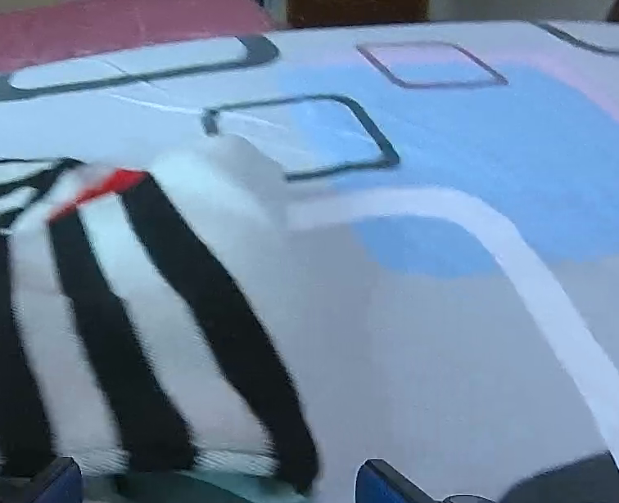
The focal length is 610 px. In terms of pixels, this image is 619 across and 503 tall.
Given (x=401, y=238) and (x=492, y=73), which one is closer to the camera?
(x=401, y=238)

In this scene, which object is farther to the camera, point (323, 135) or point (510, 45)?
point (510, 45)

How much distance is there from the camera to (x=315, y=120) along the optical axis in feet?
1.26

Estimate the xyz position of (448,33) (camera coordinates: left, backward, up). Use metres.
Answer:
(-0.142, -0.572, 0.217)

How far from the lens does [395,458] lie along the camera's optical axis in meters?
0.18

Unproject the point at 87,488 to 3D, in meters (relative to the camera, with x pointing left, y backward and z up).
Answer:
(0.064, -0.160, -0.069)

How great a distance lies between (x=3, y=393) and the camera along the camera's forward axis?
164 millimetres

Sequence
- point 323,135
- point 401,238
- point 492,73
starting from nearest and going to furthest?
point 401,238, point 323,135, point 492,73

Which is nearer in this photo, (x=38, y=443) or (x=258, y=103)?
(x=38, y=443)

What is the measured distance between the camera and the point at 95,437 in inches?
6.05

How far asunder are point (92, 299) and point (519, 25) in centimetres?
58.9

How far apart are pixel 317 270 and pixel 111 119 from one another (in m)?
0.21

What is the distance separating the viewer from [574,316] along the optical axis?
246 millimetres

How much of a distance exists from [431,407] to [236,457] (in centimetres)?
8.2

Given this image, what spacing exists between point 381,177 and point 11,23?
5.332 ft

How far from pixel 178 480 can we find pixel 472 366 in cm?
11.5

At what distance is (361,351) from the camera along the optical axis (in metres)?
0.23

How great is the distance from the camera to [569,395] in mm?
209

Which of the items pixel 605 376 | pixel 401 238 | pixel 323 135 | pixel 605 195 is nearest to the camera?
pixel 605 376

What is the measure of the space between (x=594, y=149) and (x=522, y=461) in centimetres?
26.4

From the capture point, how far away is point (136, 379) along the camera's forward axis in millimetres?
167

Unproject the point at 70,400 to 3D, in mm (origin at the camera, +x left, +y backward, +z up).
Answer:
(68, -162, -42)

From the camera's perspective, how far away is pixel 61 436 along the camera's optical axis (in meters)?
0.15
